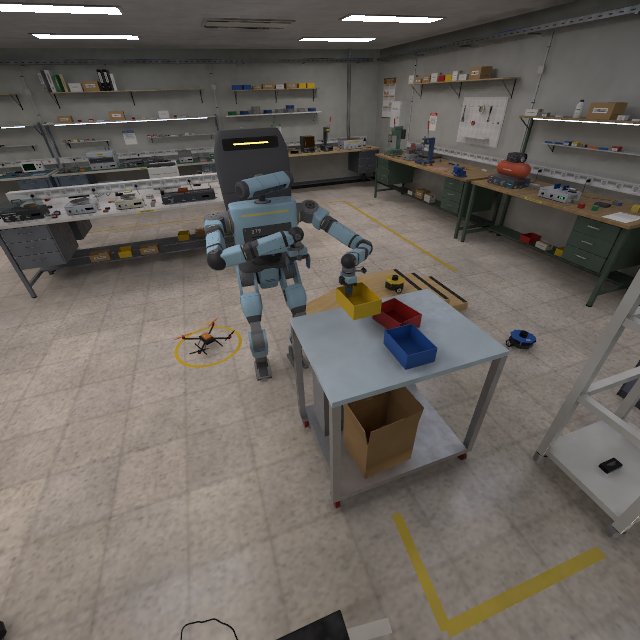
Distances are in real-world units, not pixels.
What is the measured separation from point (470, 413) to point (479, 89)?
501.6 cm

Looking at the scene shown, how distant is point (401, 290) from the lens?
10.359ft

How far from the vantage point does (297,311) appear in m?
2.317

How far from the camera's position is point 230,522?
1763 millimetres

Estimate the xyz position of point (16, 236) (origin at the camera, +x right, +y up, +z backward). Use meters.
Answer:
(-3.209, 0.883, -3.494)

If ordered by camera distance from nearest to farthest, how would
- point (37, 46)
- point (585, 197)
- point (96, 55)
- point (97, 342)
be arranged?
point (97, 342)
point (585, 197)
point (37, 46)
point (96, 55)

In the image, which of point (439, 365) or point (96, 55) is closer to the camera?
point (439, 365)

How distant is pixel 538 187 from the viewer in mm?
4058

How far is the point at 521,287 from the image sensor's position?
374.3 centimetres

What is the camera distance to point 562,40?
3746 mm

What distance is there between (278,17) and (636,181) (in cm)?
429.6

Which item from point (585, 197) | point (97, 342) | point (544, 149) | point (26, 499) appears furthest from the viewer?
point (544, 149)

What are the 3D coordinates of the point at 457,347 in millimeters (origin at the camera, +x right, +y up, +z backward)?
(647, -129, -1556)

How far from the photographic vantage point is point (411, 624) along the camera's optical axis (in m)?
1.406

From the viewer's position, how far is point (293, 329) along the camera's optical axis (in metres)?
1.798

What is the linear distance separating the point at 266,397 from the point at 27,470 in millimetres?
1517

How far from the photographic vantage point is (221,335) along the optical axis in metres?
3.150

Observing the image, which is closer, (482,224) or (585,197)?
(585,197)

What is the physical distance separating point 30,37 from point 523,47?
6542mm

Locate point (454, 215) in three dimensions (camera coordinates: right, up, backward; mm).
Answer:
(2421, 1881, -5947)

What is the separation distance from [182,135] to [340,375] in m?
7.039

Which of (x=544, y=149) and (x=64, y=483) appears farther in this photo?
(x=544, y=149)

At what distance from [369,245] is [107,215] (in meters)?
3.215
